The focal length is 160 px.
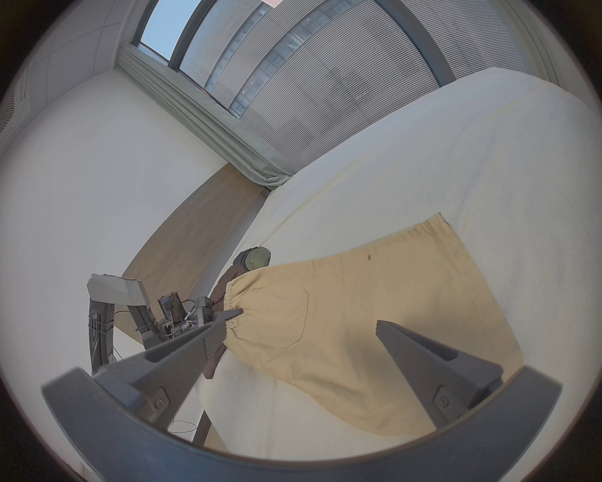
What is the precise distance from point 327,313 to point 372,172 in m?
0.416

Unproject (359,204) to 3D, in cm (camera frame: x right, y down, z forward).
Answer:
(15.1, -9.6, 39.5)

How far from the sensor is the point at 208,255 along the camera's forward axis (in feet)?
3.152

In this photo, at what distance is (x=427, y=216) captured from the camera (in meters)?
0.230

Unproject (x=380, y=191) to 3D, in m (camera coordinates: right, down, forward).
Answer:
(0.196, -0.121, 0.362)

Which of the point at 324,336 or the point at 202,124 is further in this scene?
the point at 202,124

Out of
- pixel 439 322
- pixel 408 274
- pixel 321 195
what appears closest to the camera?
pixel 439 322

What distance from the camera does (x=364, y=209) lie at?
14.40 inches

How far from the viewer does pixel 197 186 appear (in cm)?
106.5

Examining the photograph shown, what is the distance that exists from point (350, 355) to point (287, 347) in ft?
0.366

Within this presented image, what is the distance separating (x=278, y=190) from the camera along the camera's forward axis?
1246mm

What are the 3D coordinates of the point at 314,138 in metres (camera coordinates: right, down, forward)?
(0.110, -0.802, 1.143)

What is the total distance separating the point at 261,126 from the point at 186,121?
0.654 meters

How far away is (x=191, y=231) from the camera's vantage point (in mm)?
931

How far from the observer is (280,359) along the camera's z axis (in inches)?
9.05

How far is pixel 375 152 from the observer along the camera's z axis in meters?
0.518

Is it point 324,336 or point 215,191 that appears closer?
point 324,336

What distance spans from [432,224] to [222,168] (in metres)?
1.420

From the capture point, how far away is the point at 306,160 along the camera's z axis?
1.294 metres

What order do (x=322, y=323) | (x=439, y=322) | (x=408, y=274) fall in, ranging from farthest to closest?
1. (x=322, y=323)
2. (x=408, y=274)
3. (x=439, y=322)

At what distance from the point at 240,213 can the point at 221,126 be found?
0.714m

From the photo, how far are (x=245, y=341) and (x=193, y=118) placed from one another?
5.104ft
